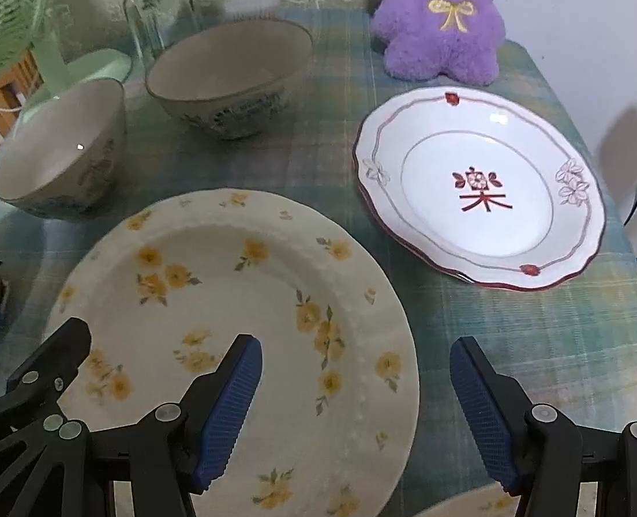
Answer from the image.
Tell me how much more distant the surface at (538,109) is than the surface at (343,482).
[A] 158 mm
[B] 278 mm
A
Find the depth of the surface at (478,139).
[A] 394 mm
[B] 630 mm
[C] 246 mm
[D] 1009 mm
C
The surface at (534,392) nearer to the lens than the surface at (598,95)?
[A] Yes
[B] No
A
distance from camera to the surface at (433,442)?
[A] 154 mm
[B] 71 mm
A
